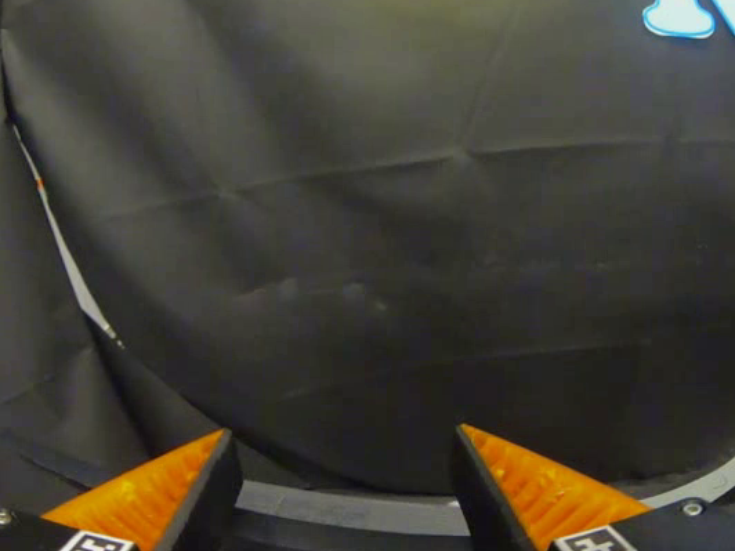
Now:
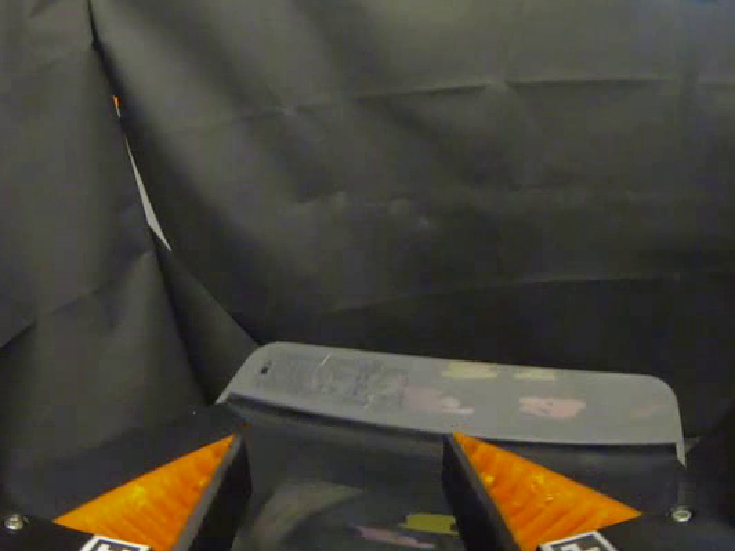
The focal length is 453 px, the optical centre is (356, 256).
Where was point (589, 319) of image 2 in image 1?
[555, 389]
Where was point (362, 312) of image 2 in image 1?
[318, 394]
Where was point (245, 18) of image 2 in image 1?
[174, 83]
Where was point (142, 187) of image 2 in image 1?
[77, 275]
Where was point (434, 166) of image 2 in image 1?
[389, 246]
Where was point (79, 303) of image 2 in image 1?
[23, 403]
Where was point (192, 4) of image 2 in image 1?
[115, 67]
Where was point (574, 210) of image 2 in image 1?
[541, 286]
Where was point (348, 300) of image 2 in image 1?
[302, 383]
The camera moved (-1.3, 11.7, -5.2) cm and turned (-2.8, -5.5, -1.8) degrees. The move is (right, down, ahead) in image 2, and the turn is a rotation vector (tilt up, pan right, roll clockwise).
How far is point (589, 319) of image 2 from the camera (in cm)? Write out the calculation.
In image 1: (555, 389)
Lens distortion: too large to triangulate
Depth: about 75.7 cm
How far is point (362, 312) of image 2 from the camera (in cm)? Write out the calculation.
In image 1: (318, 394)
Lens distortion: too large to triangulate
Depth: about 81.1 cm
